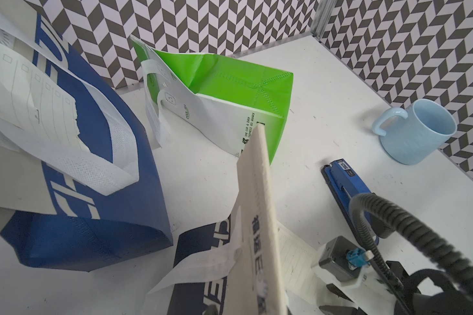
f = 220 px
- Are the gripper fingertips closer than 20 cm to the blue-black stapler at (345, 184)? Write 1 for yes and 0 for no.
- 0
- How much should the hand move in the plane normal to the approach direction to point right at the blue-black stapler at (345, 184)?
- right 19.0 cm, down 7.8 cm
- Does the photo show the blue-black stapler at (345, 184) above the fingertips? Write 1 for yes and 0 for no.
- 1
